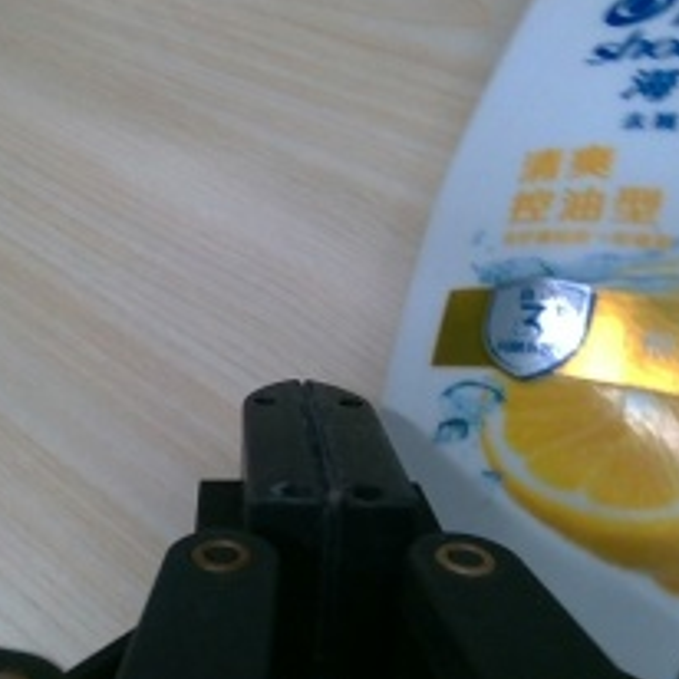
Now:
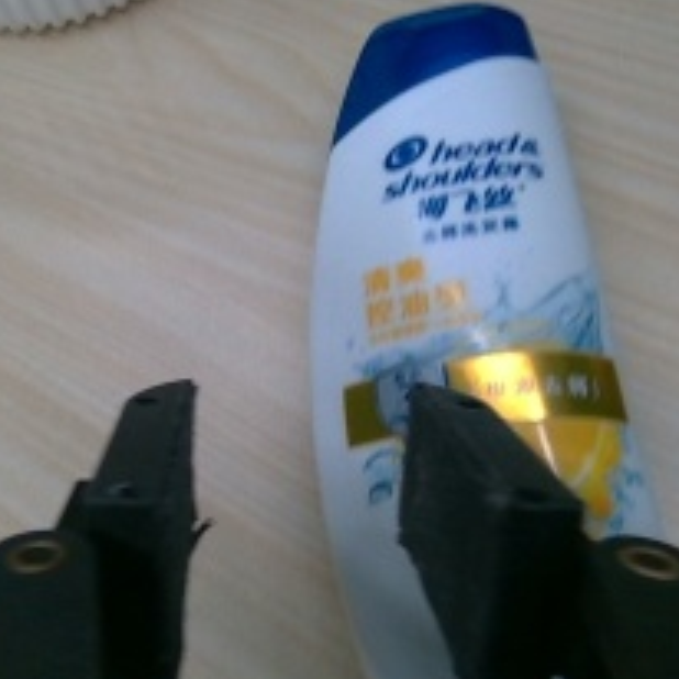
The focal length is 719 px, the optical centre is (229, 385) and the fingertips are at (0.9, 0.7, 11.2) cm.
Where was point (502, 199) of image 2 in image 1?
out of view
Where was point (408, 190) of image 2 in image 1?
[627, 55]
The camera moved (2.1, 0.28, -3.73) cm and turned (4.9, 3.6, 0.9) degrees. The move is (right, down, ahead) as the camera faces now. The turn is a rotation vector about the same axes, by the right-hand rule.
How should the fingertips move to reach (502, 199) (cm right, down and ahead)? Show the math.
In image 1: out of view, so can't triangulate
Depth by eye ~ 14.4 cm
Right of the camera = (x - centre x) * depth / focal length = (502 - 229) * 14.4 / 719 = 5.5 cm
Down from the camera = (y - centre y) * depth / focal length = (199 - 385) * 14.4 / 719 = -3.7 cm
From the fingertips = (right, down, depth) - fingertips = (5.5, -3.7, 14.4) - (0.9, 0.7, 11.2) = (4.6, -4.4, 3.2) cm
If I closed now, would that point be between the fingertips? no
